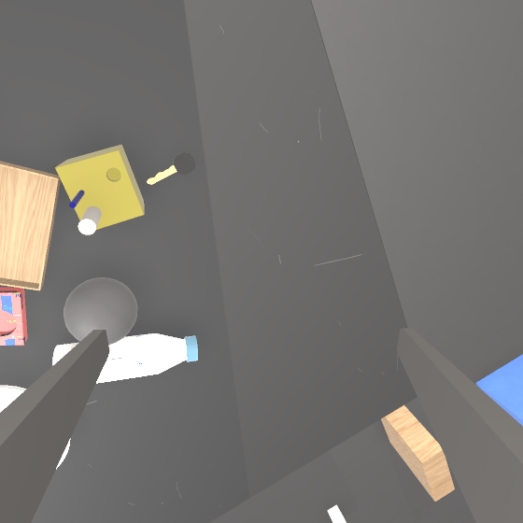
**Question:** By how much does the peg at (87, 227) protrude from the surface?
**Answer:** 4.5 cm

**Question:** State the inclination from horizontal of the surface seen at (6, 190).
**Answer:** 0 deg

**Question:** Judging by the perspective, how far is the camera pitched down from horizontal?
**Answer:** 63 deg

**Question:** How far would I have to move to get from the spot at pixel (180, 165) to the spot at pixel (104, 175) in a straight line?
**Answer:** 9.2 cm

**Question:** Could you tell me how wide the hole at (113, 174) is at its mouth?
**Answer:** 1.2 cm

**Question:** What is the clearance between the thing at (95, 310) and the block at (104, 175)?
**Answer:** 5.8 cm

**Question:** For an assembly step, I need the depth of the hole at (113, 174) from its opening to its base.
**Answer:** 0.5 cm

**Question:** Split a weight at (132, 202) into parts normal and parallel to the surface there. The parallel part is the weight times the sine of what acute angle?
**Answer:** 1 deg

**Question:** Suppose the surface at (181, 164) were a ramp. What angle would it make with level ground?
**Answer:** 0 deg

